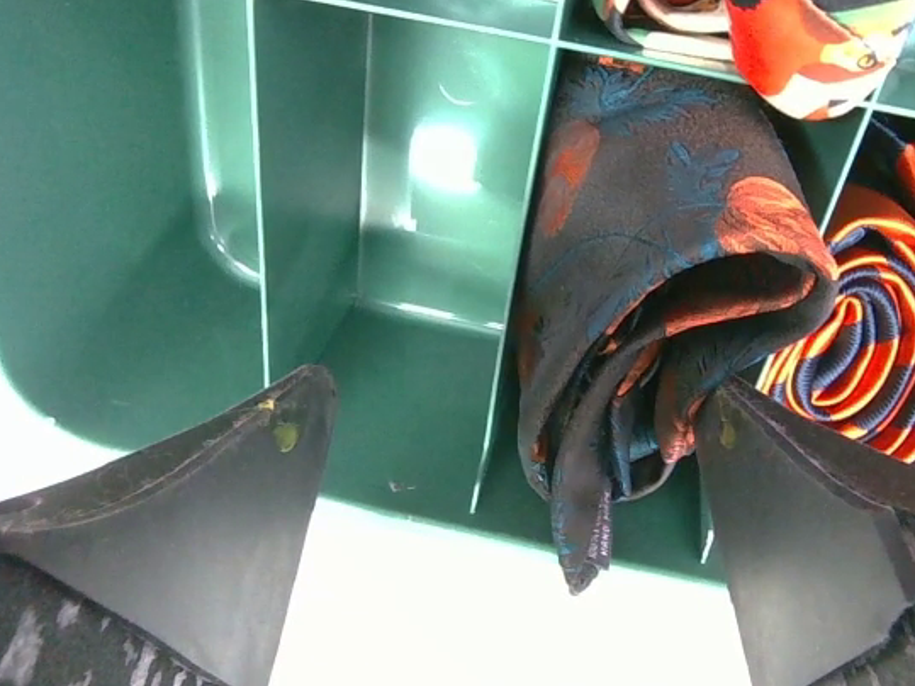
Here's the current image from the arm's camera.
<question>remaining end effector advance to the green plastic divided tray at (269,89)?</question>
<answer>4.8 cm.</answer>
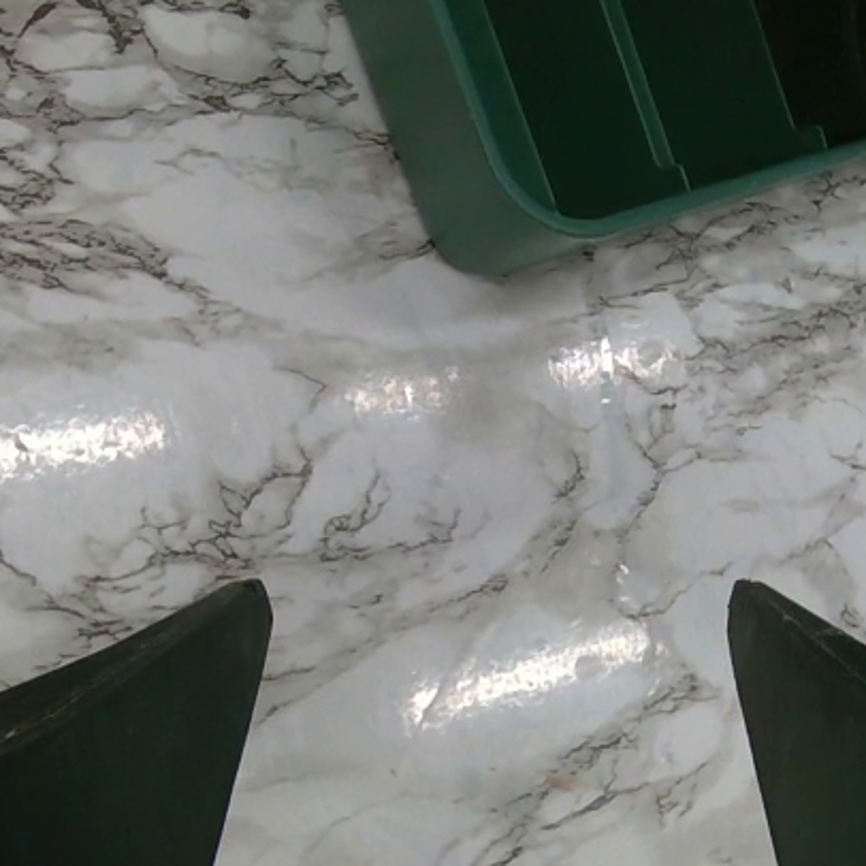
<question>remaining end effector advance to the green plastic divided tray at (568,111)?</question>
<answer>20.6 cm.</answer>
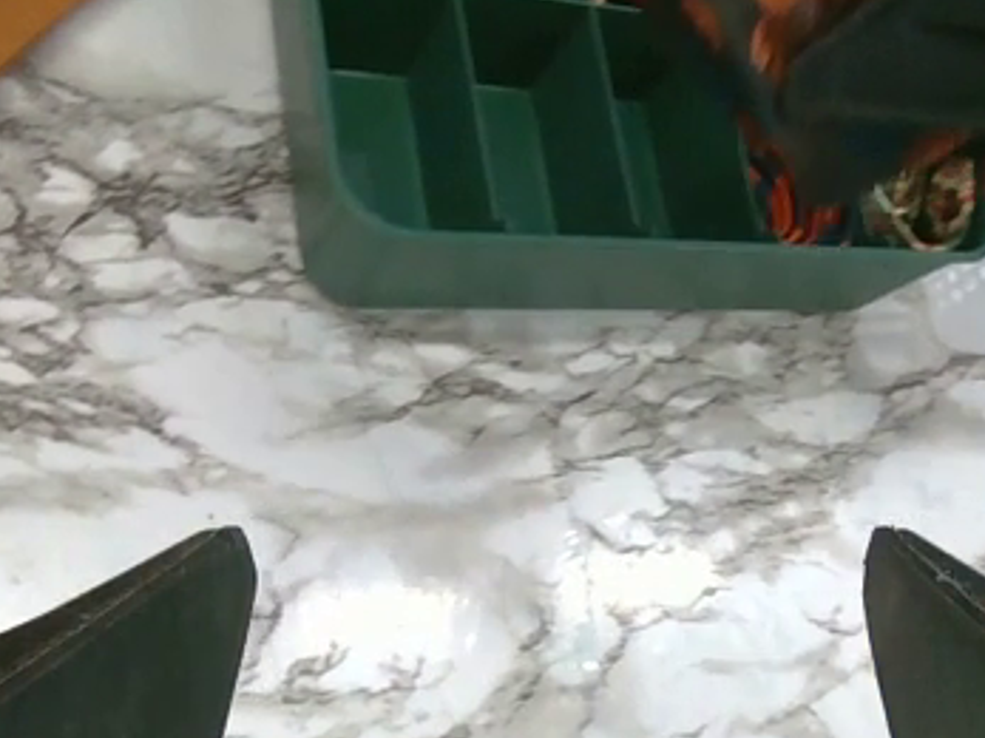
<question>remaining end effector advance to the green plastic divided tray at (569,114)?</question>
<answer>32.7 cm.</answer>
